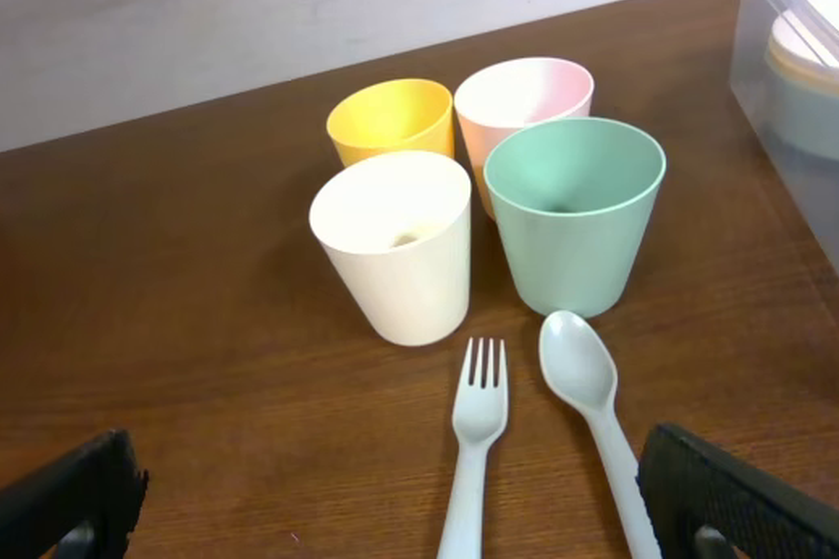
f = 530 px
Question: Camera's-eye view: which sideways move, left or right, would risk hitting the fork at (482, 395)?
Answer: Right

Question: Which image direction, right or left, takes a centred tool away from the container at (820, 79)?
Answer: Left

